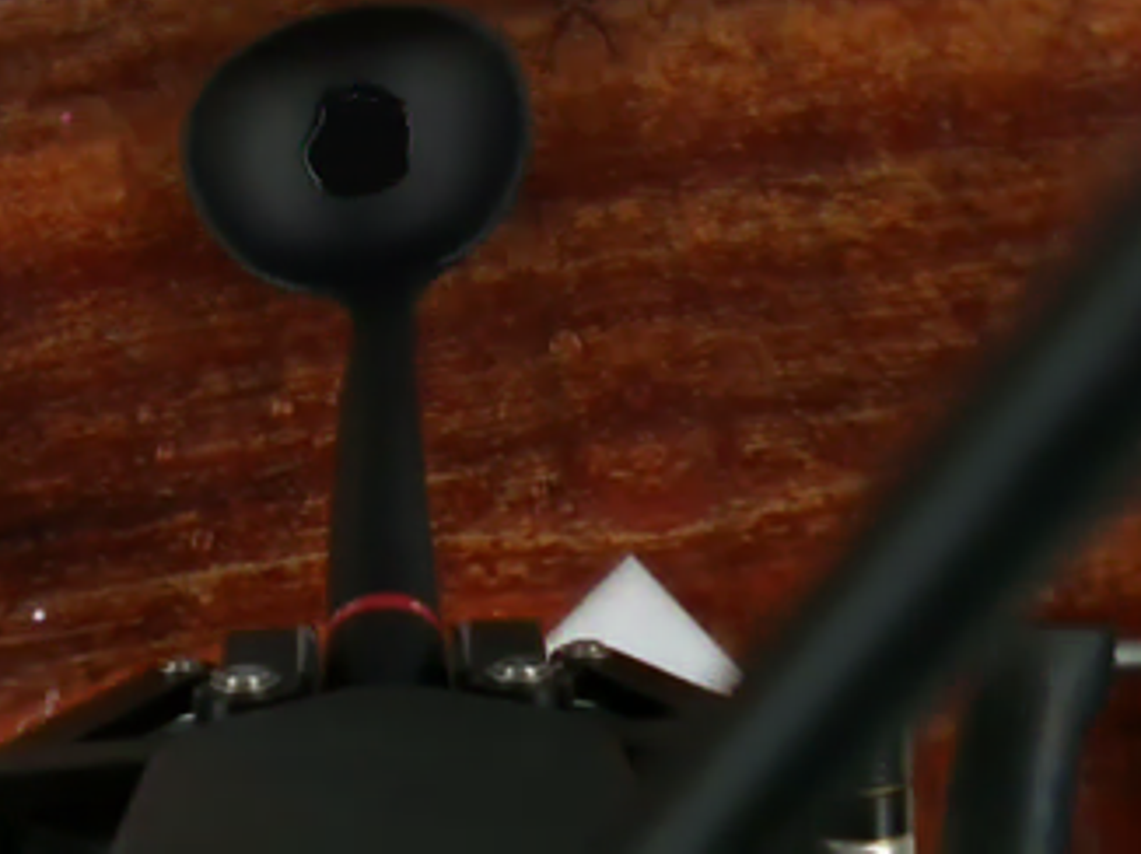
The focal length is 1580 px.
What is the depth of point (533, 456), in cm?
44.8
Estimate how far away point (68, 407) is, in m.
0.463
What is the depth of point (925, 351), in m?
0.440
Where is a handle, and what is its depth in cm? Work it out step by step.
Location: (1037, 698)
Endpoints: (965, 725), (1080, 755)
Apparent size = √((1080 - 965)² + (755 - 725)²) = 119 px
Physical size ≈ 2.4 cm
Depth = focal length · physical size / apparent size = 1580 · 2.4 / 119 = 31.9 cm
